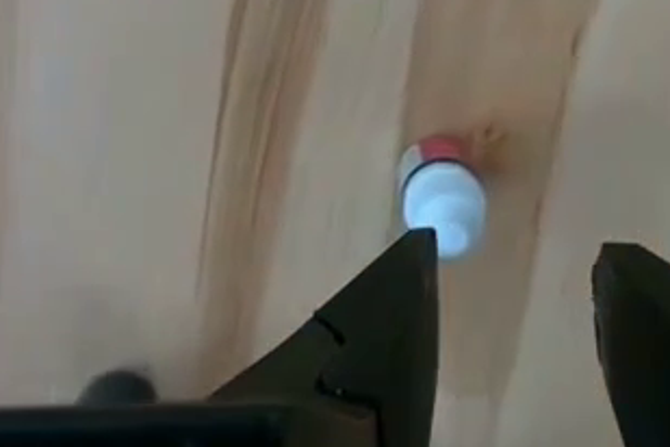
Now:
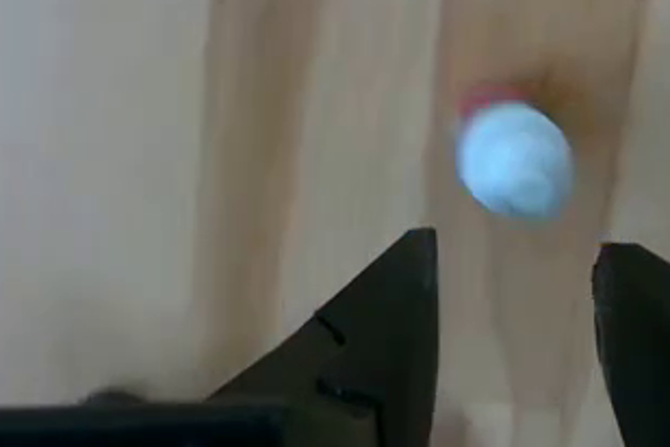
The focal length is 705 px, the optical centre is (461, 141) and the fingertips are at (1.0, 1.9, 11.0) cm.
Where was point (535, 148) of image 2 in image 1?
[458, 205]
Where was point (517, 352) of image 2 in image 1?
[459, 352]
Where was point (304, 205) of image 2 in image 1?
[293, 223]
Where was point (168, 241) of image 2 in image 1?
[175, 252]
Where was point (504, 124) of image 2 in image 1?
[438, 183]
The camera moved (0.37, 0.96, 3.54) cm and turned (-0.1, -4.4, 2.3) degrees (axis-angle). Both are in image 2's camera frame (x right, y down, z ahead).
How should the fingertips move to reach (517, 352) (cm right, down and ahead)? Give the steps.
Match in image 1: (459, 352)
Lens distortion: small
Corrected for the turn = (459, 352) rotated by (0.1, 4.4, -2.3) degrees = (522, 350)
Disparity in x = 522 − 517 = 5 px, too small to triangulate
Depth ≈ 15.7 cm
Right of the camera = (x − centre x) × depth ÷ focal length = (517 − 461) × 15.7 ÷ 705 = 1.2 cm
Down from the camera = (y − centre y) × depth ÷ focal length = (352 − 141) × 15.7 ÷ 705 = 4.7 cm
Offset = (right, down, depth) − fingertips = (1.2, 4.7, 15.7) − (1.0, 1.9, 11.0) = (0.2, 2.8, 4.7) cm
If I closed now, would that point be between the fingertips? no
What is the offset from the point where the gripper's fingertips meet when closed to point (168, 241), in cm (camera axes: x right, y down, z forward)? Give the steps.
Match in image 1: (175, 252)
Lens distortion: small
Corrected for the turn = (175, 252) rotated by (0.1, 4.4, -2.3) degrees = (241, 258)
Disparity in x = 241 − 168 = 73 px
Pixels from centre = 241 − 461 = -220 px
Depth = (focal length × move right − pixels from centre × move ahead) ÷ disparity = (705 × 0.37 − (-220) × 3.54) ÷ 73 = (260.85 − (-778.8)) ÷ 73 = 1039.65 ÷ 73 = 14.2 cm
Right of the camera = (x − centre x) × depth ÷ focal length = (168 − 461) × 14.2 ÷ 705 = -5.9 cm
Down from the camera = (y − centre y) × depth ÷ focal length = (241 − 141) × 14.2 ÷ 705 = 2.0 cm
Offset = (right, down, depth) − fingertips = (-5.9, 2.0, 14.2) − (1.0, 1.9, 11.0) = (-6.9, 0.1, 3.2) cm
If I closed now, would that point be between the fingertips? no
